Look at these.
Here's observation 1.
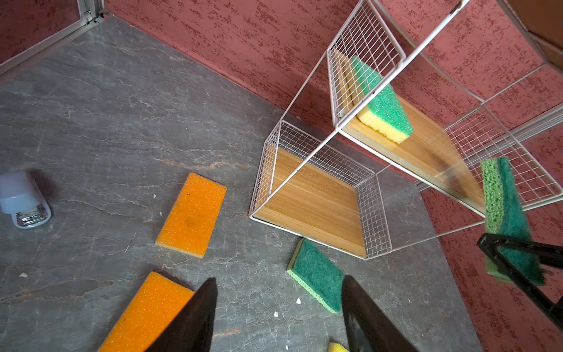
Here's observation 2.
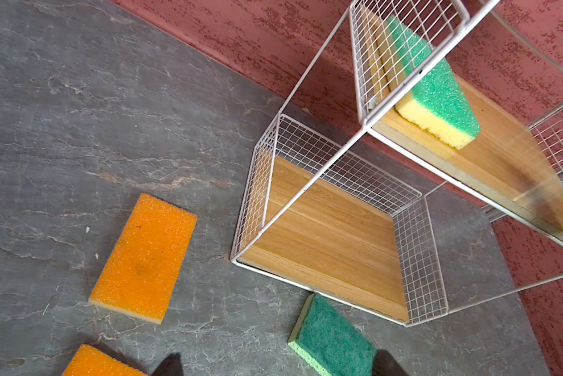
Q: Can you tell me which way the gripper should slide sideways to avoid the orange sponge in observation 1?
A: right
